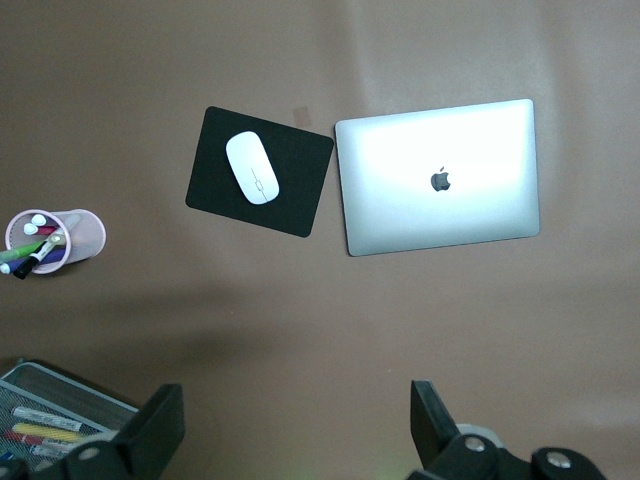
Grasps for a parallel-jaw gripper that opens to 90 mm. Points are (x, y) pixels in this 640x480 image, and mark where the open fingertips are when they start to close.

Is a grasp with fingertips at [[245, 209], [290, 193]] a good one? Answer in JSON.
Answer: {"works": false, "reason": "slips"}

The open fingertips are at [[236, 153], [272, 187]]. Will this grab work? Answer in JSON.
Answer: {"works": false, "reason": "too_narrow"}

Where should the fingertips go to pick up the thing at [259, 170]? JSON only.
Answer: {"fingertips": [[231, 178], [275, 159]]}

